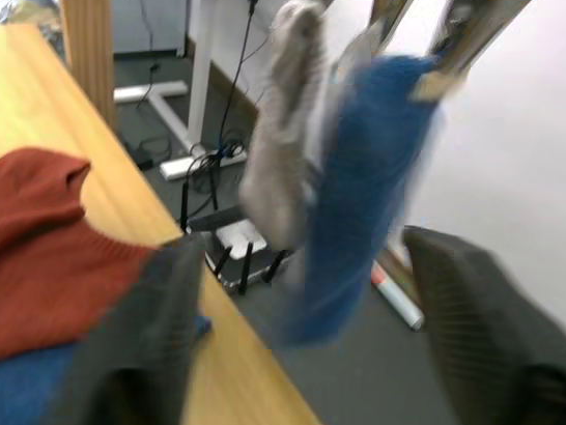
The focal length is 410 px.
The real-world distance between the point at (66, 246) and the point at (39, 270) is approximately 22 millimeters.
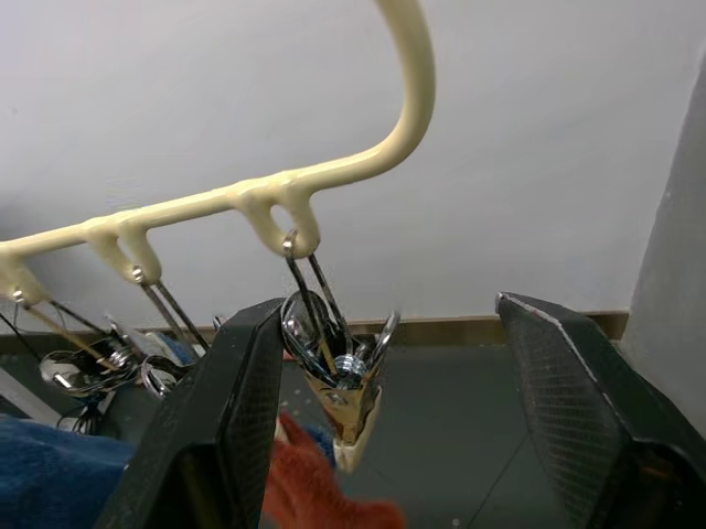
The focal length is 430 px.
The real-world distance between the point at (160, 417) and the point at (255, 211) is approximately 69 millimeters.
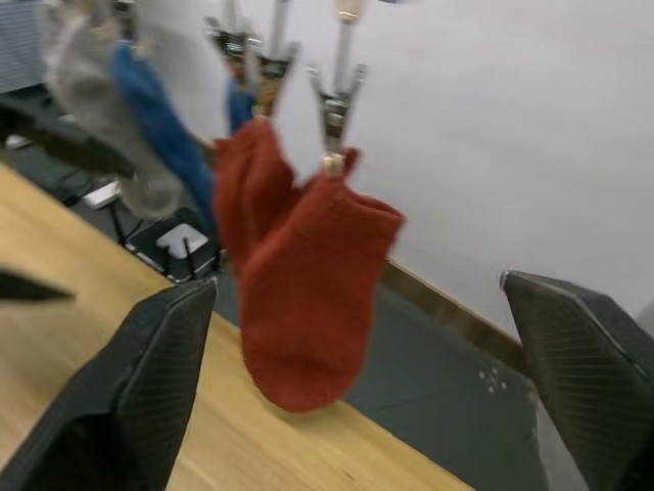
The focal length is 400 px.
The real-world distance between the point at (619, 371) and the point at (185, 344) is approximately 77 millimeters.
